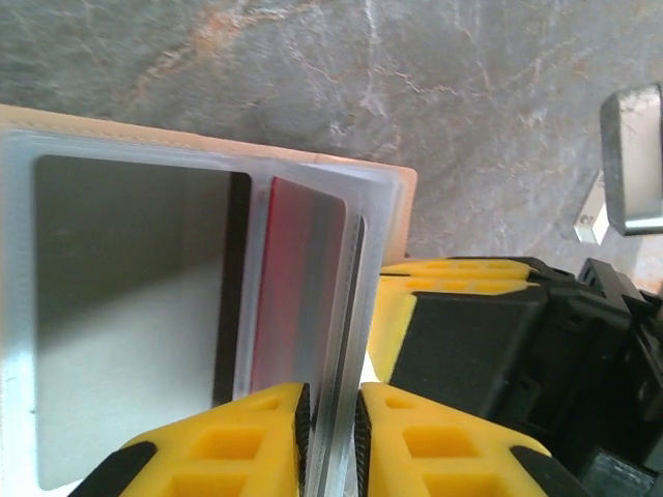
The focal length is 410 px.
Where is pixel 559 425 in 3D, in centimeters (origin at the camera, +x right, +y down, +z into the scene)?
(6.9, 5.2, 12.0)

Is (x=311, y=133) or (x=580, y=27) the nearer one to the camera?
(x=311, y=133)

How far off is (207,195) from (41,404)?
69 mm

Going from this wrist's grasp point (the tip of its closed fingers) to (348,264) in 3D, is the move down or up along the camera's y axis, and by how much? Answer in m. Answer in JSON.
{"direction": "up", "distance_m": 0.032}

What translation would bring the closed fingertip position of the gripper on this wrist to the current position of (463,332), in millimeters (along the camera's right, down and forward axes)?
(40, -9, 30)

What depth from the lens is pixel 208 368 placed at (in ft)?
0.432

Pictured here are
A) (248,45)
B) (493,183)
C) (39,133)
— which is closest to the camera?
(39,133)

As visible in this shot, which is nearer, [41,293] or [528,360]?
[41,293]

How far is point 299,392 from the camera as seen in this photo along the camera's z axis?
0.083m

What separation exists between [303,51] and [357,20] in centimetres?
2.7

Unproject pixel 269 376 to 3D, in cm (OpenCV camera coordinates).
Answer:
(-1.8, 4.0, 12.7)

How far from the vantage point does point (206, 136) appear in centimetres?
11.8

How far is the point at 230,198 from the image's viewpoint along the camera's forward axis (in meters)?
0.123

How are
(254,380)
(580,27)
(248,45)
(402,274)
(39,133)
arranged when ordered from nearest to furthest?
(39,133), (248,45), (254,380), (402,274), (580,27)

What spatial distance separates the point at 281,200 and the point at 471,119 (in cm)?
12.7

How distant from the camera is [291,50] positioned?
129 mm

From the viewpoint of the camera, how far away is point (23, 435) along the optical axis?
0.103m

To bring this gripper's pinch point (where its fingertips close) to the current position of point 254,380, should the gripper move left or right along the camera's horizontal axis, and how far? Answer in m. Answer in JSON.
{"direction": "left", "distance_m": 0.026}

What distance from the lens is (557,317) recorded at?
11.6 cm

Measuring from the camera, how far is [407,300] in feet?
0.428

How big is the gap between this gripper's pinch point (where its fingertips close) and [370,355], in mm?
55

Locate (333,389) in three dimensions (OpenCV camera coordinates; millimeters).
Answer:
(1, 30, 86)

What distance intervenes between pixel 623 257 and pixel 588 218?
0.642ft

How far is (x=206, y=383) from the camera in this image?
13.3 cm

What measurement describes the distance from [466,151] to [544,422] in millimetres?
132

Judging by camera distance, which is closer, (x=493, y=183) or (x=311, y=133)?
(x=311, y=133)

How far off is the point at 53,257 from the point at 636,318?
0.543 ft
